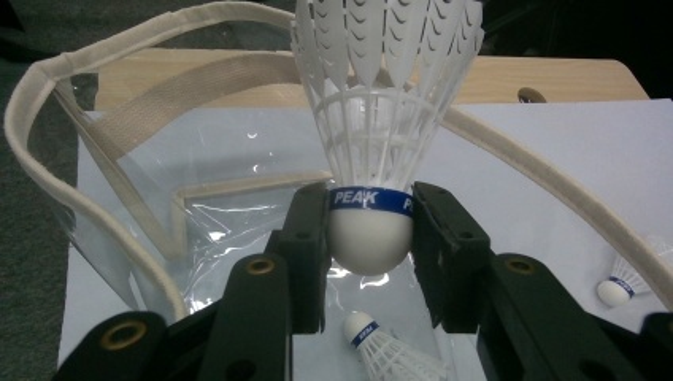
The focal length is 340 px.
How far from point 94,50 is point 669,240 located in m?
0.597

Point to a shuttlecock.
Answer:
(373,230)

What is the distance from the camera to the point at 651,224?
419 millimetres

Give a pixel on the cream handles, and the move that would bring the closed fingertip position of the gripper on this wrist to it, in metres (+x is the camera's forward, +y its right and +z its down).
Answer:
[135, 118], offset (0.097, -0.133, -0.051)

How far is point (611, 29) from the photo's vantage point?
1.143 m

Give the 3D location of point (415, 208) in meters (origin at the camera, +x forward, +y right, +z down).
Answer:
(0.097, 0.022, 0.005)

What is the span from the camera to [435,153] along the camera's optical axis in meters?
0.384

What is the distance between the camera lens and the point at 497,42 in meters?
1.517

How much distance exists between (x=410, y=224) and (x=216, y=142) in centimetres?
27.3

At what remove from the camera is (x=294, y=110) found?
36.3 centimetres

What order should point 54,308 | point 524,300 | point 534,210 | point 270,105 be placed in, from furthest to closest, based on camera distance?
point 54,308
point 534,210
point 270,105
point 524,300

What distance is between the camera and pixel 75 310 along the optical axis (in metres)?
0.256

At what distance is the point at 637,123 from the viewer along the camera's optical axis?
1.640 ft

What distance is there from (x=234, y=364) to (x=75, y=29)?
1535 mm

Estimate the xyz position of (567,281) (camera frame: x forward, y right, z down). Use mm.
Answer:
(354, 241, 96)

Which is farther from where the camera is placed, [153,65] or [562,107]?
[562,107]

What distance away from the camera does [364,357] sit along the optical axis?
0.258m

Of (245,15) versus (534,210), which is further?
(534,210)

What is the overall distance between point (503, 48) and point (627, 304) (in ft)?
4.764
